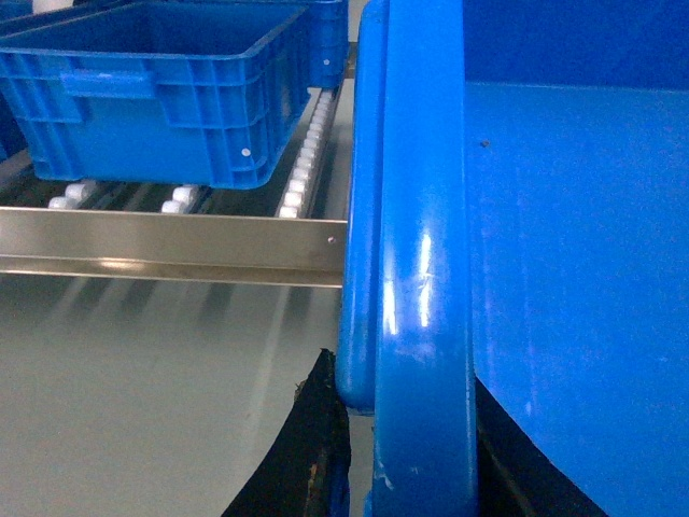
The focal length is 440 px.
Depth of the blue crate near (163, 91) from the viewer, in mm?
~497 mm

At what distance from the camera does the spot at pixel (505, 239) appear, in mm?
~242 mm

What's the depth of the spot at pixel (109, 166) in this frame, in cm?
~56.5 cm

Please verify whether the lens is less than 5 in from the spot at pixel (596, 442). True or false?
False

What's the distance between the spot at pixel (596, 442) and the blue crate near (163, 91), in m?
~0.528 m

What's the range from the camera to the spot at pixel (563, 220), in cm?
~24.6 cm

